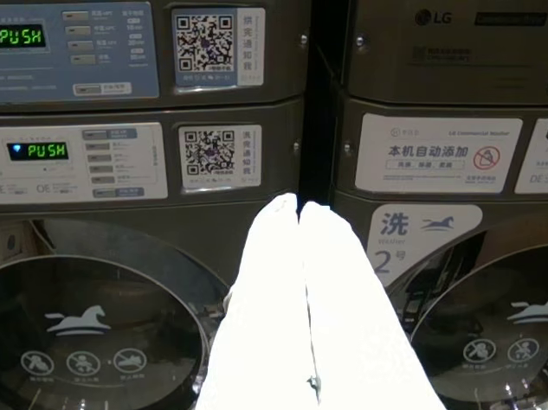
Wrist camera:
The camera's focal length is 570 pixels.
The QR sticker located at (221, 148) is at a depth of 70.3 cm.
The true width of the QR sticker located at (221, 148) is 9.9 cm.
